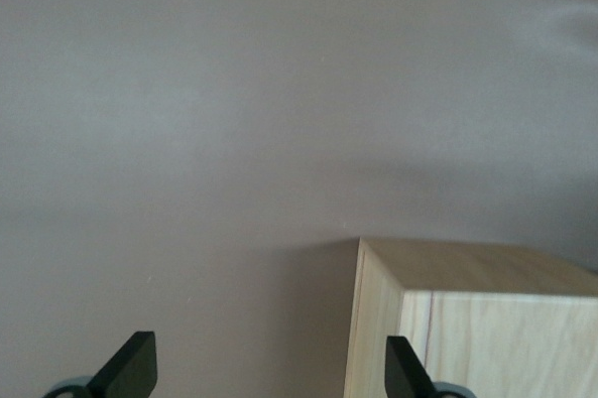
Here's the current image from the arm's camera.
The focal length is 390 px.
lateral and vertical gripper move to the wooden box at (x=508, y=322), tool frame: 22.2 cm to the right; 6.9 cm down.
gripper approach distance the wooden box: 21.7 cm.
